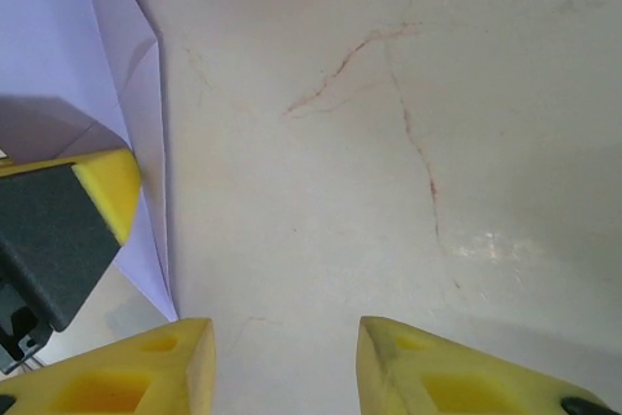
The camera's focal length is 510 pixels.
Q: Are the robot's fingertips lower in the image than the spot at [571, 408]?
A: No.
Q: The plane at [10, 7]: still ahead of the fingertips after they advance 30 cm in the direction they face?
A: No.
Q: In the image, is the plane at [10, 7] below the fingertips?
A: No.
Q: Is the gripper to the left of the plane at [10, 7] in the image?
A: No.
